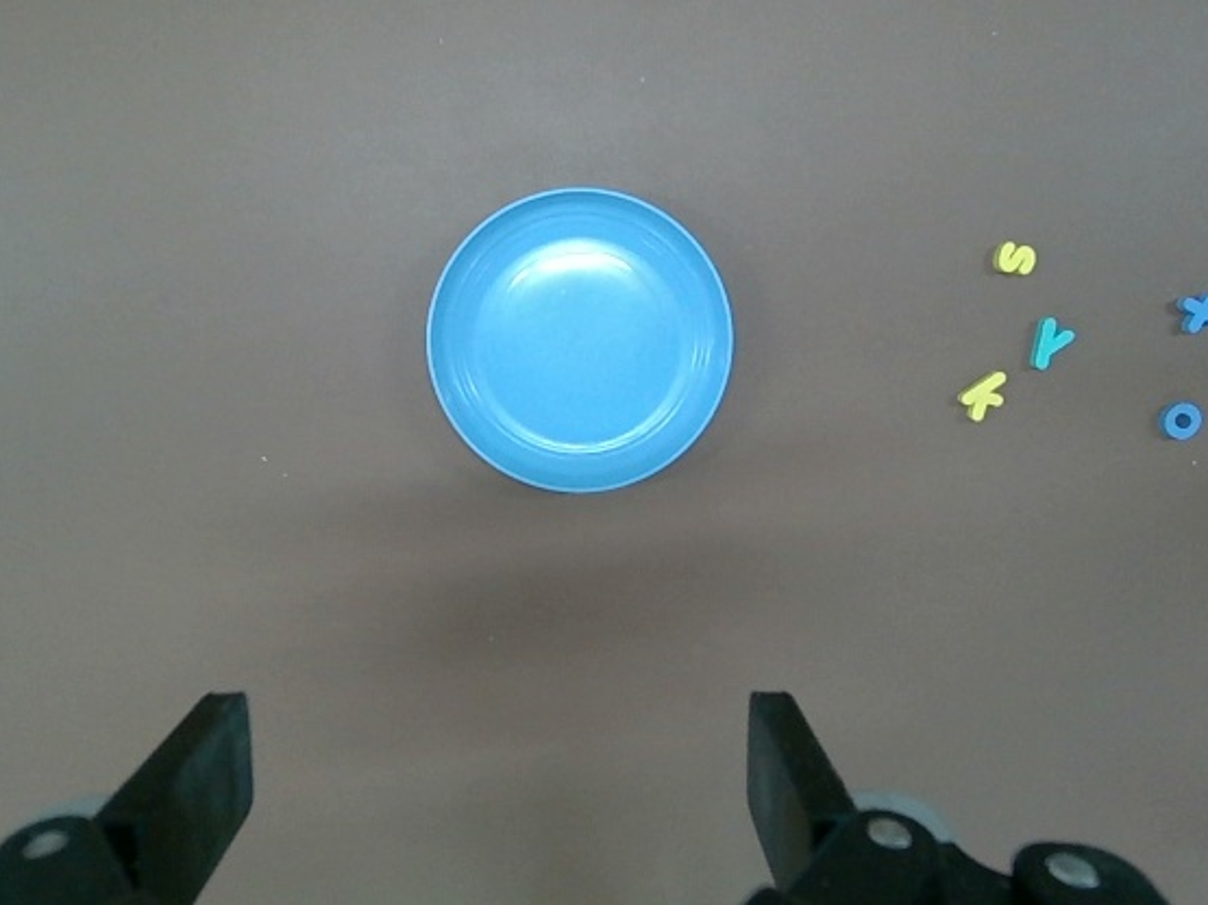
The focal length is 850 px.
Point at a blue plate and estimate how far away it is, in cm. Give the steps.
Location: (580, 318)
Edges: (427, 340), (732, 340)
Size in pixels = 732 - 427 = 305 px
Actual size ≈ 19.8 cm
Depth = focal length × actual size / size in pixels = 850 × 19.8 / 305 = 55.2 cm
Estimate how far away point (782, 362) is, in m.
0.573
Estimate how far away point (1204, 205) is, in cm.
56.2
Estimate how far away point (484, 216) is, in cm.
56.0
